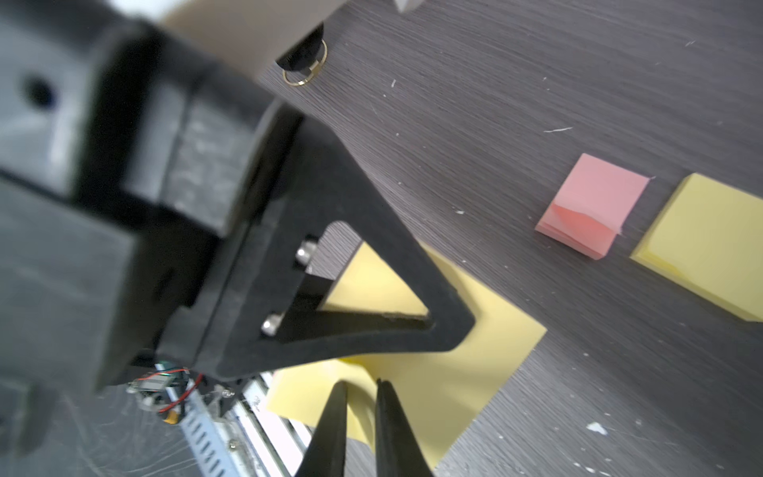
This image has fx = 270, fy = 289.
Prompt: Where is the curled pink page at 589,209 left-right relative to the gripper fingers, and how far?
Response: Around 0.186 metres to the right.

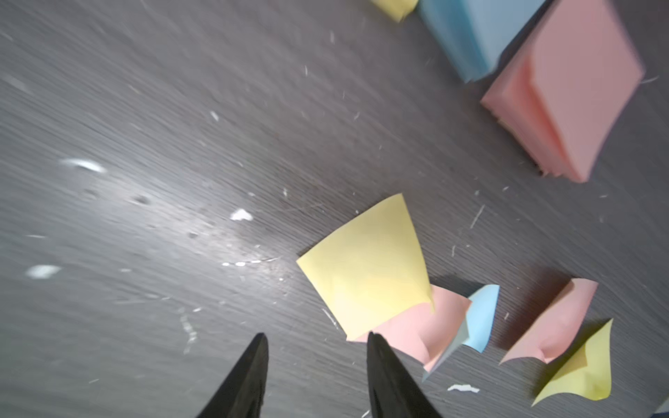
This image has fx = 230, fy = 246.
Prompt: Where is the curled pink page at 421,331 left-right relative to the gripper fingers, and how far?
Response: Around 0.071 metres to the right.

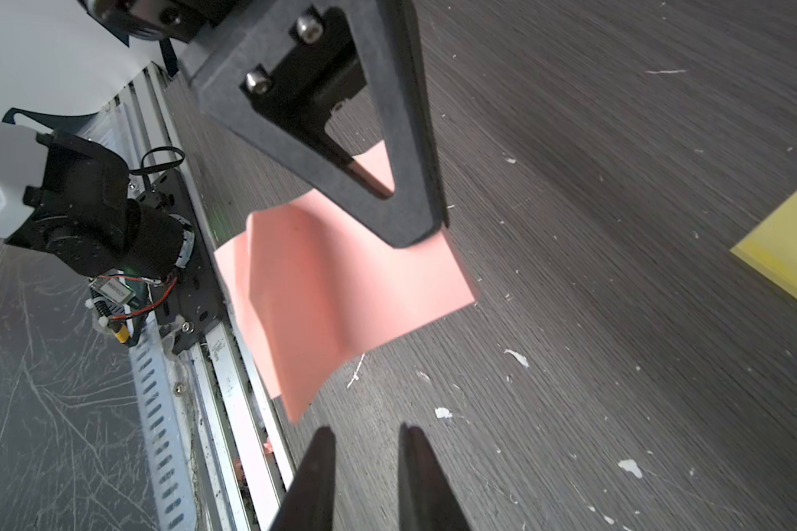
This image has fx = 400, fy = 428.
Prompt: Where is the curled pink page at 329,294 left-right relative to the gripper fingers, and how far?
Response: Around 0.015 metres to the left.

